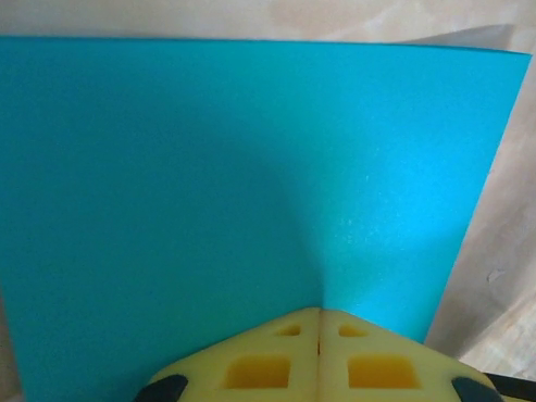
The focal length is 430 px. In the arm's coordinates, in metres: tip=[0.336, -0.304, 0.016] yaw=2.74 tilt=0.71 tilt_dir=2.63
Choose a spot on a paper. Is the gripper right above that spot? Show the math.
Paper: pixel (213, 193)
Where the gripper would land: (314, 327)
Gap right in the picture ≈ -0.019 m
Gap up in the picture ≈ 0.043 m
Picture right, in the arm's axes = (cos(yaw), sin(yaw)) = (cos(2.74), sin(2.74)) = (-0.920, 0.391)
Picture up, in the arm's axes = (-sin(yaw), cos(yaw)) = (-0.391, -0.920)
Move = gap right · picture right + gap up · picture up = -0.019 · (-0.920, 0.391) + 0.043 · (-0.391, -0.920) = (0.001, -0.047) m
Target = tip + move = (0.336, -0.304) + (0.001, -0.047) = (0.337, -0.351) m
Distance to move = √(0.001² + (-0.047)²) = 0.047 m
Lined up (within 0.02 m)? 0.047 ≥ 0.02, so no
